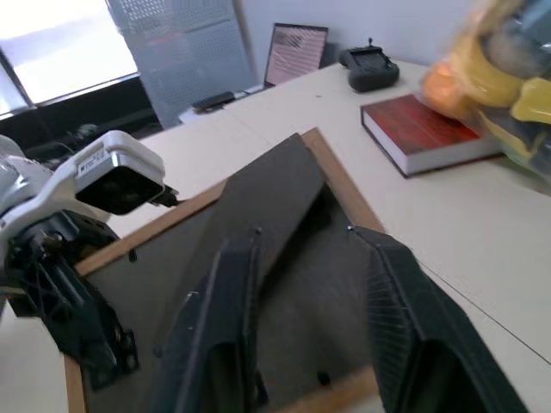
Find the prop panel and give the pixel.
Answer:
(267, 201)

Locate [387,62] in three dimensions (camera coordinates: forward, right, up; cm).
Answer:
(63.8, 22.0, 27.3)

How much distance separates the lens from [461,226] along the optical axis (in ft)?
1.081

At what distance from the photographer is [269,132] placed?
2.025ft

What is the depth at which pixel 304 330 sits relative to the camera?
129mm

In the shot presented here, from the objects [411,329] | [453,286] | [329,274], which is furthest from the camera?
[453,286]

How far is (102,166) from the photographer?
18.9 centimetres

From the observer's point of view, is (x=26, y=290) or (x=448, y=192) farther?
(x=448, y=192)

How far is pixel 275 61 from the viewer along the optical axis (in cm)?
117.1

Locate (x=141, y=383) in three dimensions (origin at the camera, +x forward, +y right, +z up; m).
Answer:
(0.146, -0.056, -0.077)

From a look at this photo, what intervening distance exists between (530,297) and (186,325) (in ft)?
0.963

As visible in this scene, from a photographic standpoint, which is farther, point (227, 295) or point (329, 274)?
point (329, 274)

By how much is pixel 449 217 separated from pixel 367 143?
186 mm

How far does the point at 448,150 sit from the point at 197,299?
0.388 metres

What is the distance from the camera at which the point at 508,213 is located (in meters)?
0.329

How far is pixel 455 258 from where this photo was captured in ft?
0.986

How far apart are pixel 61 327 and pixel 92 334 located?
0.016 meters

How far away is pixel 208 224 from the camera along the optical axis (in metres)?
0.168
